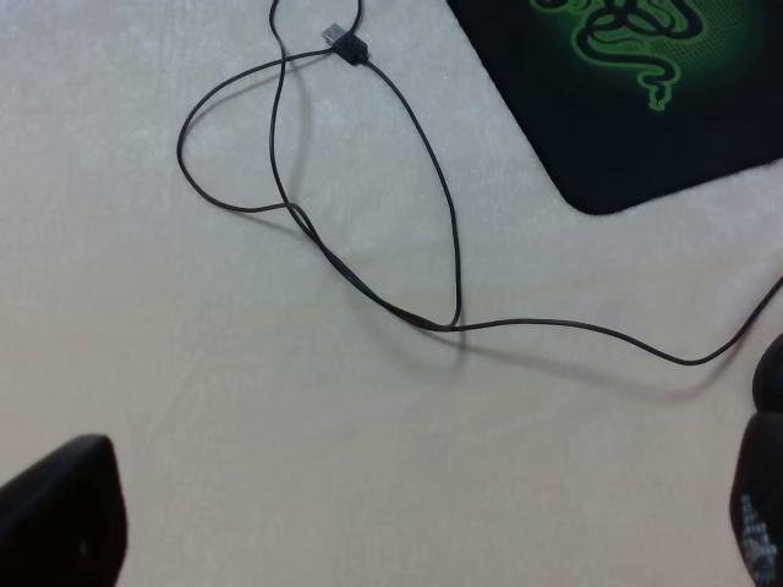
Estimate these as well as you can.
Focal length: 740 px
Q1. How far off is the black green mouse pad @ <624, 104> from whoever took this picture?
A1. Looking through the camera, the black green mouse pad @ <624, 104> is about 45.0 cm away.

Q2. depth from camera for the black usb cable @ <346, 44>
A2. From where the picture was taken, the black usb cable @ <346, 44> is about 47.1 cm away.

